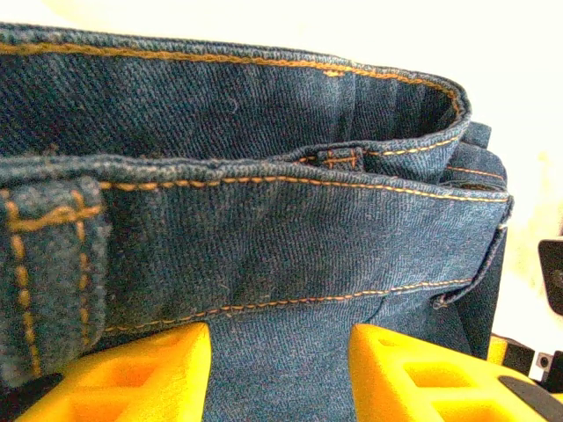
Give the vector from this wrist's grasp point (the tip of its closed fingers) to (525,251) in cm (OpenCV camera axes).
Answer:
(22.8, 0.1, 22.0)

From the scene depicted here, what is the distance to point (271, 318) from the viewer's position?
3.95 inches

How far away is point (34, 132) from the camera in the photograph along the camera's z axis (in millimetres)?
73

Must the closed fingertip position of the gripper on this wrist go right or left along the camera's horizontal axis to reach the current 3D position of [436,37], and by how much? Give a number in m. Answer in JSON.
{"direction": "right", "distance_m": 0.077}

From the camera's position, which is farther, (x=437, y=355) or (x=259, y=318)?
(x=259, y=318)

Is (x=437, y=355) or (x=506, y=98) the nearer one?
(x=437, y=355)

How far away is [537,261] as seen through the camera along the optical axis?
343mm

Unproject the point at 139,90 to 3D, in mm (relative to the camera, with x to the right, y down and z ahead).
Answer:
(-31, -28, 77)

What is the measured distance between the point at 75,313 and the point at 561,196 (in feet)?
1.46

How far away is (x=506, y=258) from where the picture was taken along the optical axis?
0.28 metres

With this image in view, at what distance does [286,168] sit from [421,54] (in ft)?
0.42

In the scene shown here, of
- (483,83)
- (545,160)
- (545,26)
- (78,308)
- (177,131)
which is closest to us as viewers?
(78,308)

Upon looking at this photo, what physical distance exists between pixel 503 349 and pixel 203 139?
197 millimetres

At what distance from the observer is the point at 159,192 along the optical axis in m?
0.06

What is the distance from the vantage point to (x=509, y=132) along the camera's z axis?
0.24 metres

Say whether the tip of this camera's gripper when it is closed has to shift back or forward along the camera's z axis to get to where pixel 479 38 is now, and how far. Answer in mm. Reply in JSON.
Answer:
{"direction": "forward", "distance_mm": 98}

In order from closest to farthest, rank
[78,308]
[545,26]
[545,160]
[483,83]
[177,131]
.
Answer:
[78,308] < [177,131] < [483,83] < [545,26] < [545,160]

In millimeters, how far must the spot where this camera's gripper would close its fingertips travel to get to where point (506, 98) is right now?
230

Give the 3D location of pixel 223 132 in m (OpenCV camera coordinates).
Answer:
(-0.013, -0.021, 0.090)

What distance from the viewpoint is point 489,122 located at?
0.716 feet

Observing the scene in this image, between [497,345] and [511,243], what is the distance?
0.13 metres

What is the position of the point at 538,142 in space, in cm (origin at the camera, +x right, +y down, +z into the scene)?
(21.7, -5.9, 28.1)

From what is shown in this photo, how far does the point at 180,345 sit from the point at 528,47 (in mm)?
287

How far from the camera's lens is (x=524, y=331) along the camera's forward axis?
1.194 feet

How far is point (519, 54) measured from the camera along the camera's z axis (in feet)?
0.74

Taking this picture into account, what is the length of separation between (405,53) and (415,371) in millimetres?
137
